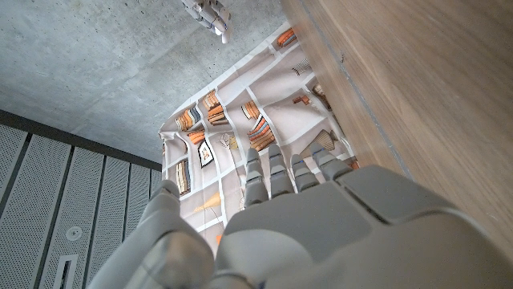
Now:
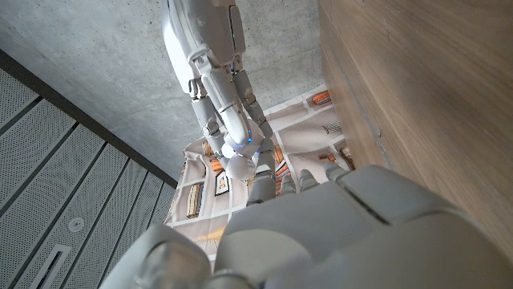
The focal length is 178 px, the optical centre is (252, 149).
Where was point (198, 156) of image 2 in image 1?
[174, 133]
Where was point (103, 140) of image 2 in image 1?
[68, 145]
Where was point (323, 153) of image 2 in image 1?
[297, 97]
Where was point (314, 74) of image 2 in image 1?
[274, 11]
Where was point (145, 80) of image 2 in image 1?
[88, 65]
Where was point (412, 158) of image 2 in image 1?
[372, 75]
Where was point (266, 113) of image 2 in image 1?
[233, 70]
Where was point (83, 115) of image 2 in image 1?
[33, 123]
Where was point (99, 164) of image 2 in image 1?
[74, 170]
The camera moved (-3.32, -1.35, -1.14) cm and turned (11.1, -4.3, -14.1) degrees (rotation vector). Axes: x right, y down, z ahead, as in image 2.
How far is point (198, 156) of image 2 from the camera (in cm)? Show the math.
Match in image 1: (174, 133)
Lens distortion: small
Corrected for the turn = (174, 133) rotated by (-11.1, 4.3, 14.1) degrees = (192, 151)
Disparity in x = 192 - 198 = -6 px, too small to triangulate
Depth ~ 105.1 cm
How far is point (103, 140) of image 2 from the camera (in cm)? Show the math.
Match in image 1: (68, 145)
Lens distortion: small
Corrected for the turn = (68, 145) rotated by (-11.1, 4.3, 14.1) degrees = (97, 138)
Disparity in x = 97 - 103 = -6 px, too small to triangulate
Depth ~ 128.0 cm
